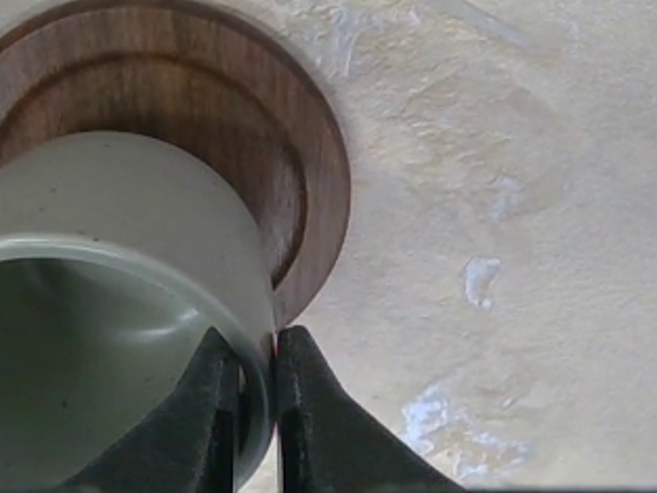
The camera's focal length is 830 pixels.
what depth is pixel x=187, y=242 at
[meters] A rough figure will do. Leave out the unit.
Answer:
0.13
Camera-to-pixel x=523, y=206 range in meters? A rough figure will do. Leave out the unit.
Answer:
0.20
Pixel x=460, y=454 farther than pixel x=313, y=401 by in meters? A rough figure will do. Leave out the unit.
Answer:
0.13
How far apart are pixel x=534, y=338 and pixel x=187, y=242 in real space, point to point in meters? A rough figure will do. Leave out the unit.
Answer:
0.12
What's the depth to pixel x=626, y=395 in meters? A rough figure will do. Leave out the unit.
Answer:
0.23
